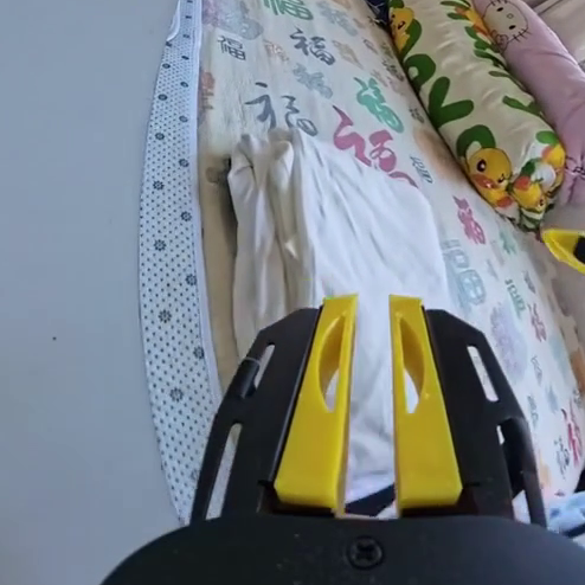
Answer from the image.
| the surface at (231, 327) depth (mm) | 274 |
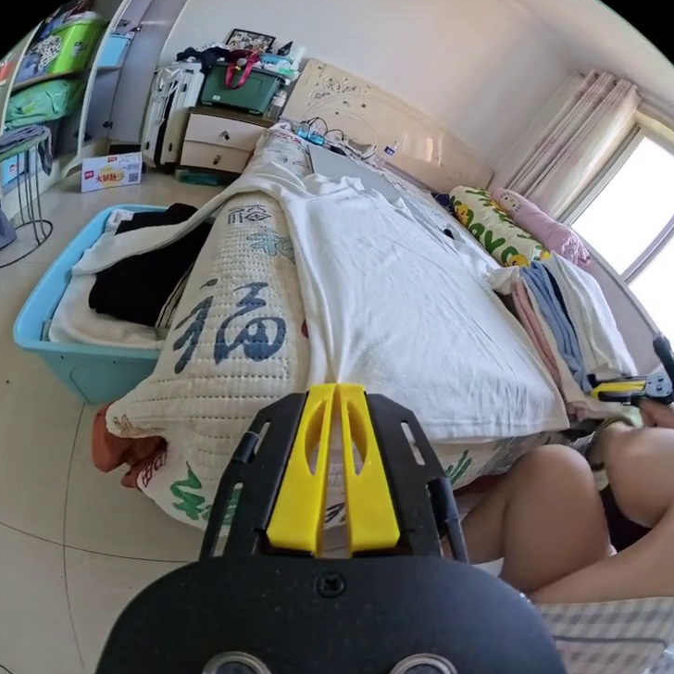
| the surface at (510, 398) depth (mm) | 278 |
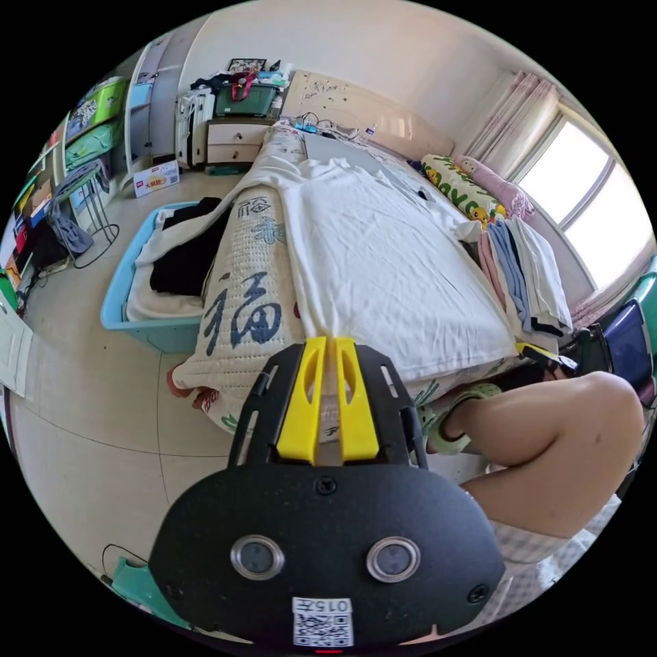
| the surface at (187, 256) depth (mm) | 368 |
